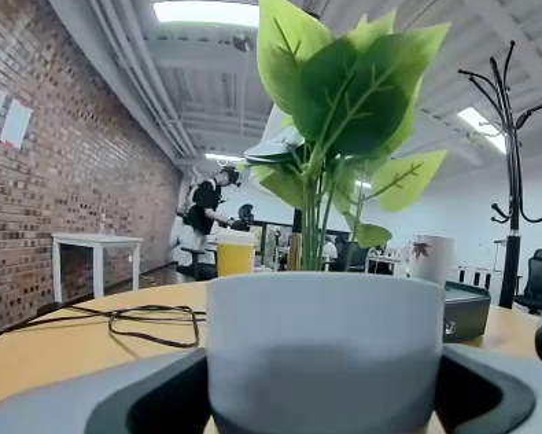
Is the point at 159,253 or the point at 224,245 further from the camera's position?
the point at 159,253

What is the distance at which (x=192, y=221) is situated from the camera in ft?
7.377

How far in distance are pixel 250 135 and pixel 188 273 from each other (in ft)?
8.602

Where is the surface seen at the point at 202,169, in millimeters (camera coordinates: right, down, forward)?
(-1643, -1134, 5035)

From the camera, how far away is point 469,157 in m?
2.531

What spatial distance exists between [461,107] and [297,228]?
348.3cm

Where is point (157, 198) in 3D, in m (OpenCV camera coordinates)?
(-2.234, -0.395, 4.029)

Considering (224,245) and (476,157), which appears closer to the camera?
(224,245)

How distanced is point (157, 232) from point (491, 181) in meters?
6.401

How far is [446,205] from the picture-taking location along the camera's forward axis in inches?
130.12

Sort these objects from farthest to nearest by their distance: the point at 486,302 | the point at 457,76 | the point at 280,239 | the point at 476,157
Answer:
the point at 280,239, the point at 476,157, the point at 457,76, the point at 486,302

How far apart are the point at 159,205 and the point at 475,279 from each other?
18.423ft

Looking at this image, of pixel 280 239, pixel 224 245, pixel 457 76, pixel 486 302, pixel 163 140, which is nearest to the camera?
pixel 486 302

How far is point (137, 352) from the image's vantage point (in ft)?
0.631

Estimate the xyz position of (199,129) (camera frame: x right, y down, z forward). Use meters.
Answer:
(-1.296, -1.554, 3.688)

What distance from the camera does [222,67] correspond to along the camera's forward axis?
2179mm

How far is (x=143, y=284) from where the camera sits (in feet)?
10.188

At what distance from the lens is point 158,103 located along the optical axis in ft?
8.868

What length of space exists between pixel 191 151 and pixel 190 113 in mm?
1220

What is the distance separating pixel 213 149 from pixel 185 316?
550.7 cm

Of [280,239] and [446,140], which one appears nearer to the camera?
[446,140]

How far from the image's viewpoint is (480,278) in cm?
211.8

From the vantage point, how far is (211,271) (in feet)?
6.871
